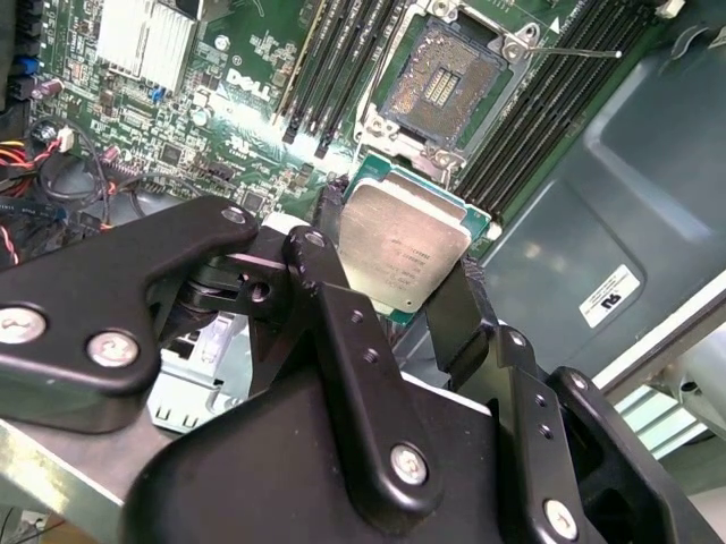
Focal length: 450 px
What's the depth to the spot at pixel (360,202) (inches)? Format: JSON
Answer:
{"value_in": 5.7}
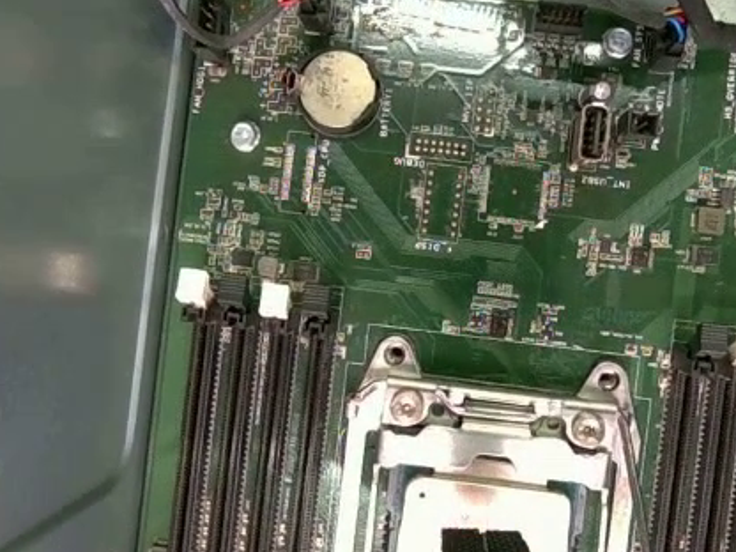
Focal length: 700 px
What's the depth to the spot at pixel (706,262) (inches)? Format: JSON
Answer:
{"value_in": 6.9}
